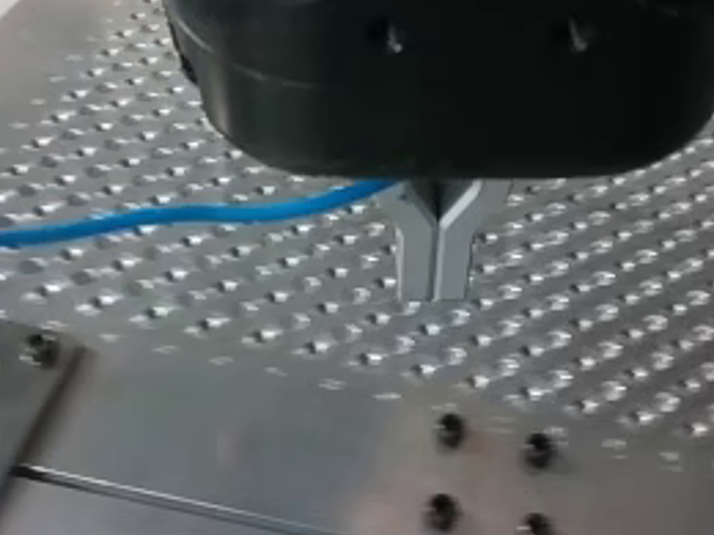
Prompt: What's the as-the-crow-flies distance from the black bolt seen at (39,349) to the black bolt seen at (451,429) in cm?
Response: 14.1 centimetres

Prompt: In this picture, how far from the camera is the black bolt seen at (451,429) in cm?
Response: 28.6 centimetres

